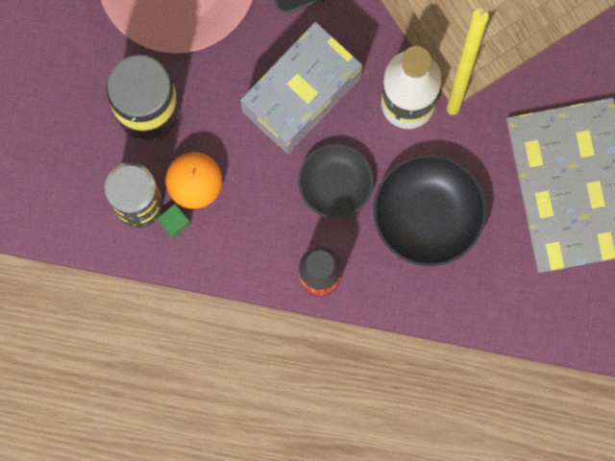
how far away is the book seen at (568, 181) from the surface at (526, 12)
about 0.34 metres
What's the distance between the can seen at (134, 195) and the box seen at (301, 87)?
about 0.22 metres
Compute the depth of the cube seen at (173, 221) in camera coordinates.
about 2.70 metres
